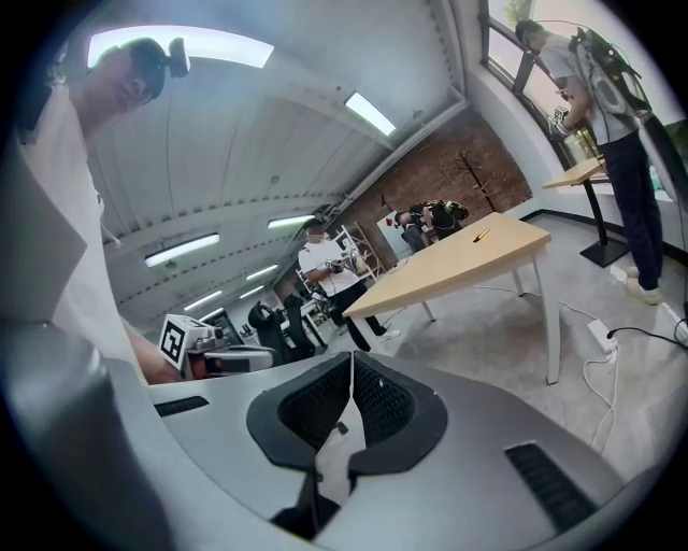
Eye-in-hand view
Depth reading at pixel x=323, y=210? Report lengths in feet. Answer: approximately 13.5ft
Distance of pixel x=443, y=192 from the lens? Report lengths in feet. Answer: approximately 9.2ft
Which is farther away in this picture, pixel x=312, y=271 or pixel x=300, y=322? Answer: pixel x=300, y=322
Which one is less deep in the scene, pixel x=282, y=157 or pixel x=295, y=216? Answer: pixel x=282, y=157
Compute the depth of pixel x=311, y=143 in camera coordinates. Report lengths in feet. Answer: approximately 6.2ft
